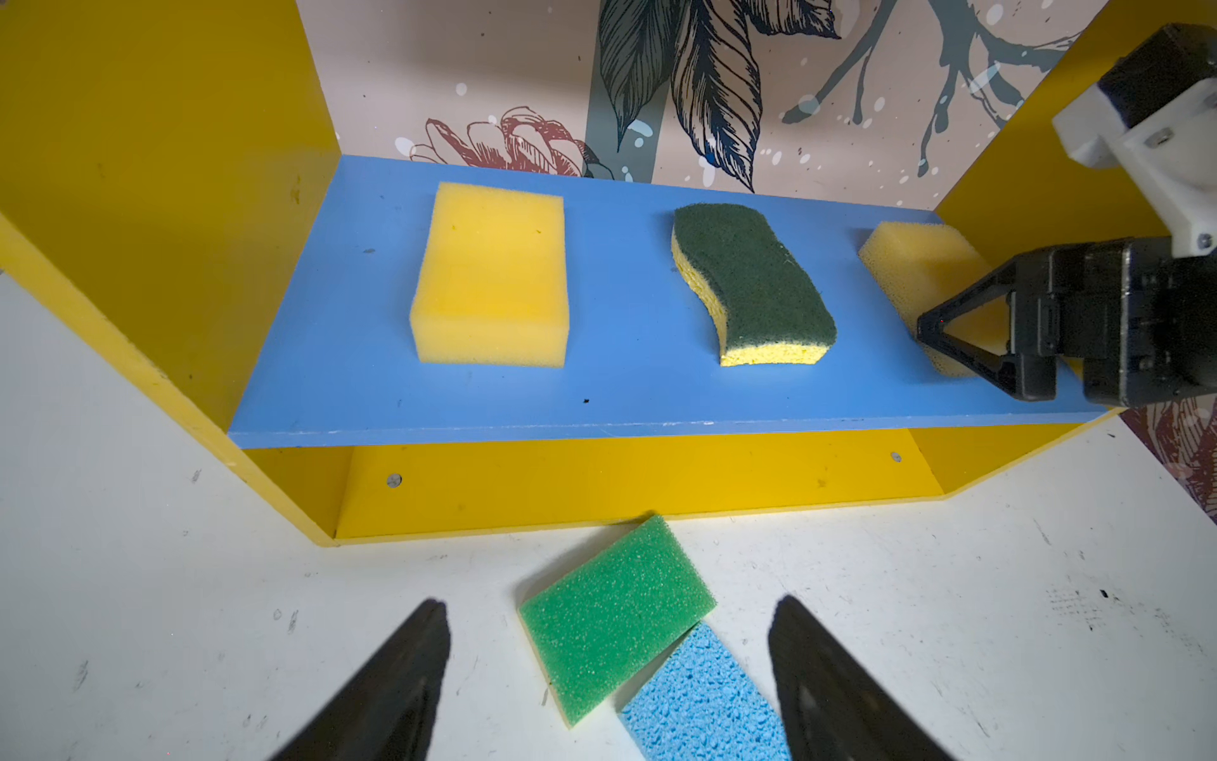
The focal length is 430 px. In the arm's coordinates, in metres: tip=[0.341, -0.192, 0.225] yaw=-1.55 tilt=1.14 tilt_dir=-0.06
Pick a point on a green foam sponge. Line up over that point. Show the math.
Green foam sponge: at (593, 652)
Spot straight below the gripper: (539, 693)
Offset right in the image ≈ 0.030 m
Offset up in the image ≈ 0.018 m
Image right, in the arm's axes = (cos(yaw), sin(yaw)) = (cos(-1.55), sin(-1.55)) = (0.021, -1.000)
Image up, in the arm's axes = (-sin(yaw), cos(yaw)) = (1.000, 0.021)
Move = offset right × image right + offset up × image up = 0.030 × (0.021, -1.000) + 0.018 × (1.000, 0.021) = (0.019, -0.030) m
Target = tip + move = (0.341, -0.192) + (0.019, -0.030) = (0.360, -0.222) m
Length of the move = √(0.019² + (-0.030)²) = 0.036 m
Lined up to begin with (within 0.02 m)? 0.036 ≥ 0.02, so no
